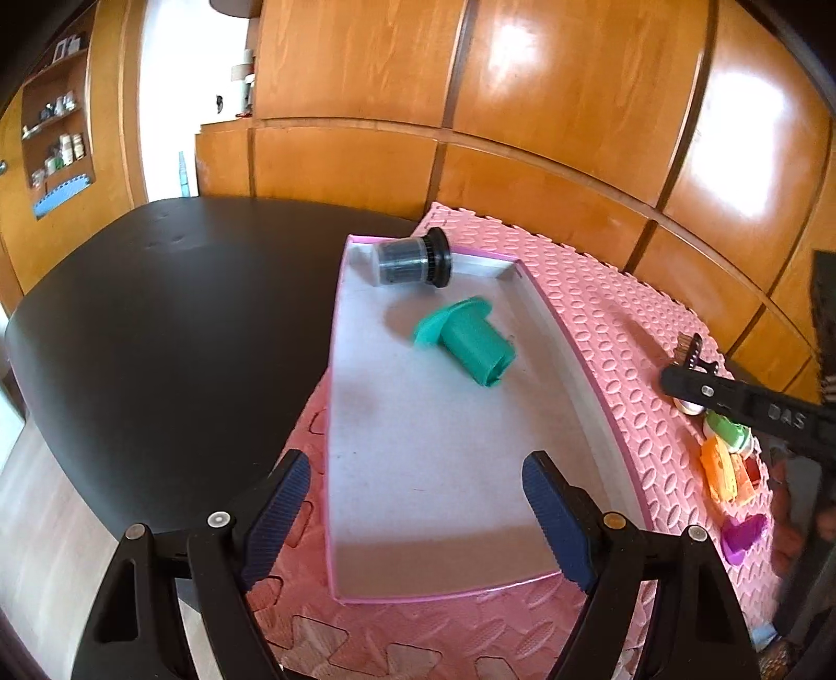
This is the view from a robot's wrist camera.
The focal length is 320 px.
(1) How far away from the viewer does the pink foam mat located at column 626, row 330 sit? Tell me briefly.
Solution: Close to 0.342 metres.
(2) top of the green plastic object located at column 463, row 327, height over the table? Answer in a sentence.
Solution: It reaches 0.059 metres.
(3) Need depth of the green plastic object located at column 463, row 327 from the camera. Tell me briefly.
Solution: About 0.224 metres from the camera.
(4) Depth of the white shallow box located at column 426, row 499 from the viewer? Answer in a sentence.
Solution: It's about 0.166 metres away.
